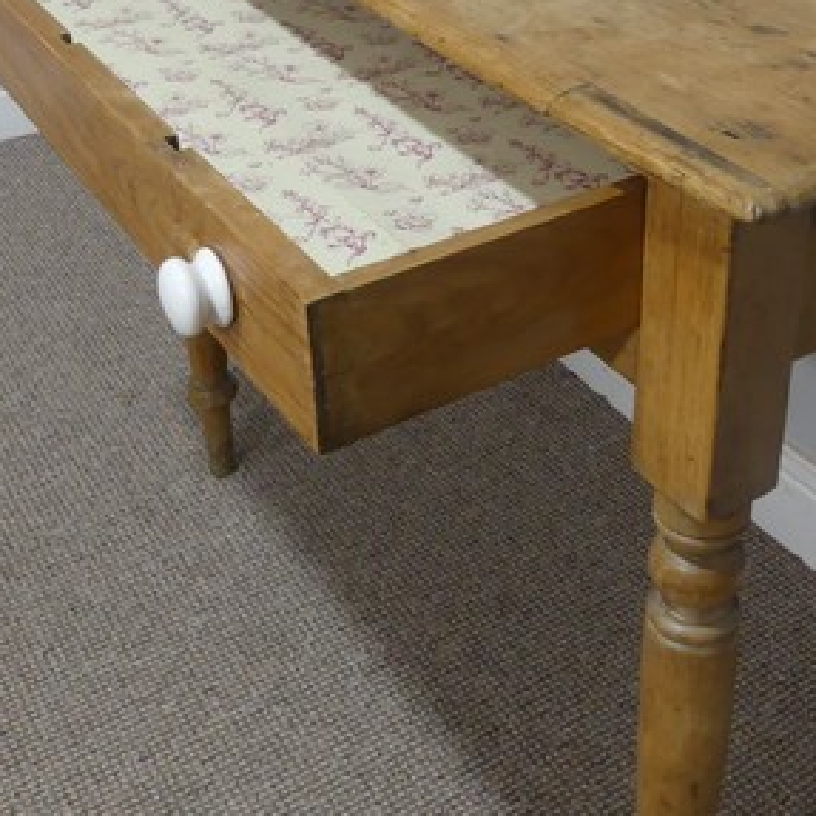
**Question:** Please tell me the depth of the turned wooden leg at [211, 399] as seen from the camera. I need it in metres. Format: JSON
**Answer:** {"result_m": 2.83}

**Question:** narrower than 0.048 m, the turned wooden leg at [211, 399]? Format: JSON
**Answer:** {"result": false}

